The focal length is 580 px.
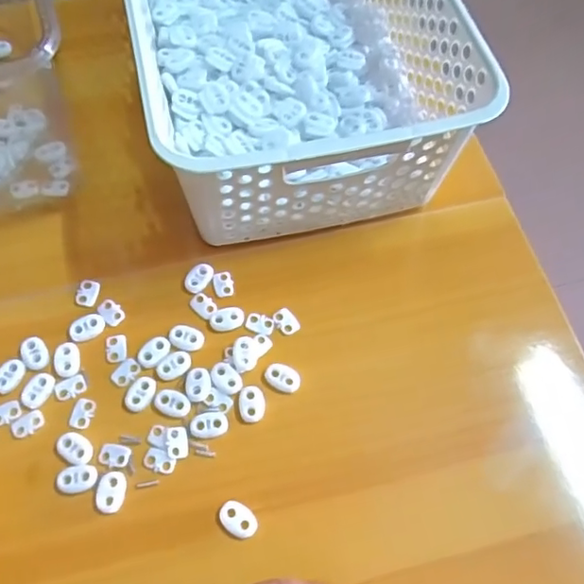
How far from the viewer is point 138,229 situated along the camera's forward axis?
423mm

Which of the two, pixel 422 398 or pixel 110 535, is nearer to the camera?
pixel 110 535

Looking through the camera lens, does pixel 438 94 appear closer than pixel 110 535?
No

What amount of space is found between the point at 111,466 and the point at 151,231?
0.549 feet

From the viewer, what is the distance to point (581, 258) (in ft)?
5.226

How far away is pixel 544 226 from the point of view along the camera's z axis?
5.291 feet

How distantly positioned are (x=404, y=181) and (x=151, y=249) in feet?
0.599

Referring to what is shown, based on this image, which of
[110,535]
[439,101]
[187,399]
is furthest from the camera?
[439,101]

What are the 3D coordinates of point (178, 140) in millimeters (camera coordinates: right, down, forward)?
(-77, -103, 394)

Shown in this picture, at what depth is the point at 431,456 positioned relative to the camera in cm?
36.4

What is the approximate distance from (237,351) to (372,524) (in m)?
0.135

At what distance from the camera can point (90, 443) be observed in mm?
348

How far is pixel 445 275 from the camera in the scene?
16.16 inches

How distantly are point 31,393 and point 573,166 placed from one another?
1594 millimetres

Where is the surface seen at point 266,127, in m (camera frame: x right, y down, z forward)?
(-0.018, -0.113, 0.397)

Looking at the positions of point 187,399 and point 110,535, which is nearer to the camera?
point 110,535

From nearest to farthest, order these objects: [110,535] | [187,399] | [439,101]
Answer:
[110,535]
[187,399]
[439,101]

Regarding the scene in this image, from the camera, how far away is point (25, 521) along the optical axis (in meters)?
0.331

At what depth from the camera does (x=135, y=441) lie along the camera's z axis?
35.1cm

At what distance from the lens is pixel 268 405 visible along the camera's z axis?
36.2 centimetres

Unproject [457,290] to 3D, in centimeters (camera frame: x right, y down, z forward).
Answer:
(11.6, -0.1, 40.6)

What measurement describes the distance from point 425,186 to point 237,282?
145mm

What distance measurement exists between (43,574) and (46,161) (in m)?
0.275
